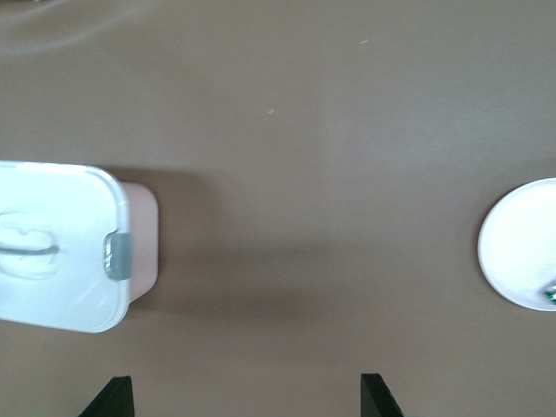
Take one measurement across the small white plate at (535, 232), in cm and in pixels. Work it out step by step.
Real size ≈ 17.8 cm
Edge pixels: (533, 182), (533, 308)
Apparent size = 308 - 182 = 126 px
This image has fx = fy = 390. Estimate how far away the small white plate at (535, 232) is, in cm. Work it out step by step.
Distance from the camera = focal length * real size / apparent size = 390 * 17.8 / 126 = 55.1 cm
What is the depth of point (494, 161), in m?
0.542
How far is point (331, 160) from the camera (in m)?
0.595
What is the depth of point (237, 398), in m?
0.693
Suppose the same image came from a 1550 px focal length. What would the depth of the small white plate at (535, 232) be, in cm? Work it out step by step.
Distance from the camera = focal length * real size / apparent size = 1550 * 17.8 / 126 = 219.0 cm
